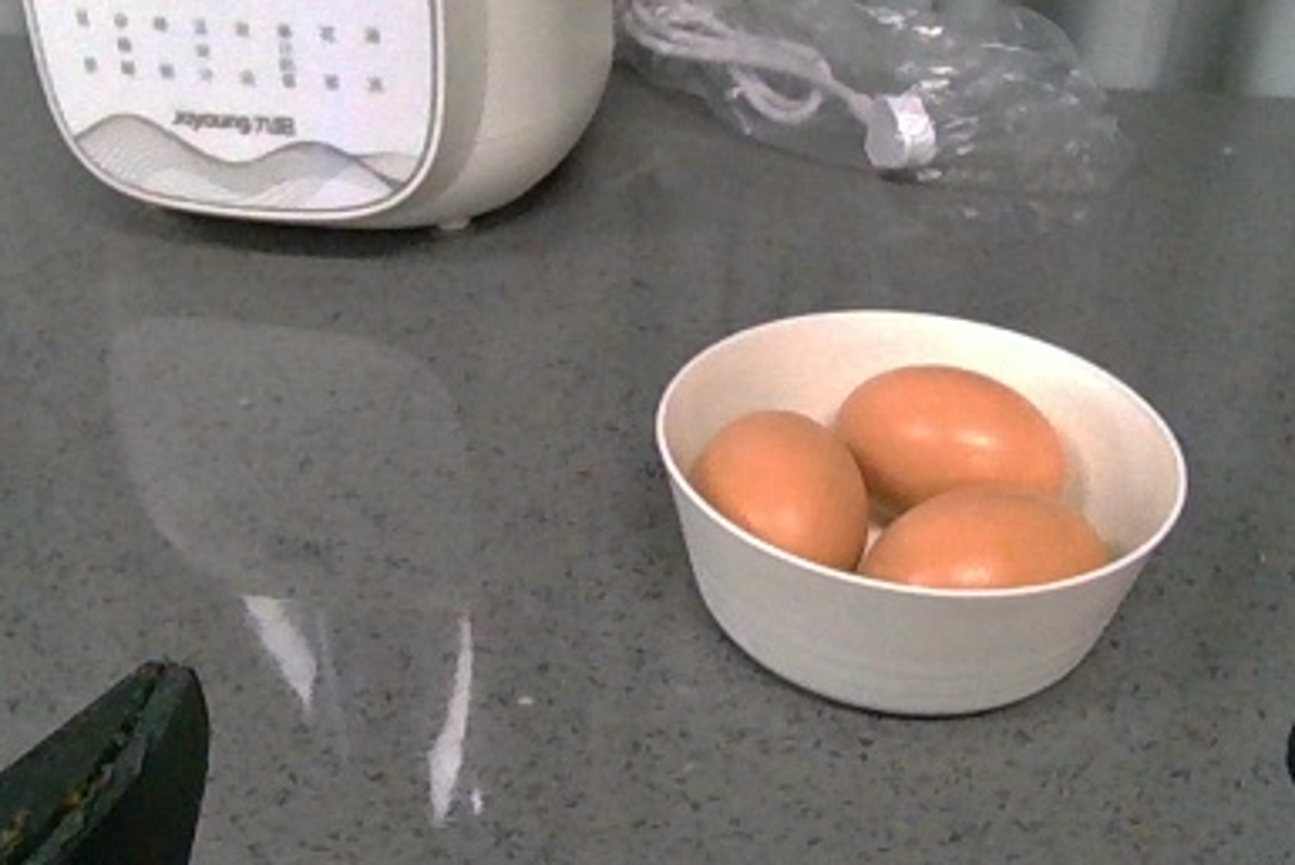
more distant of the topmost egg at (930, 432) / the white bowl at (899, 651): the topmost egg
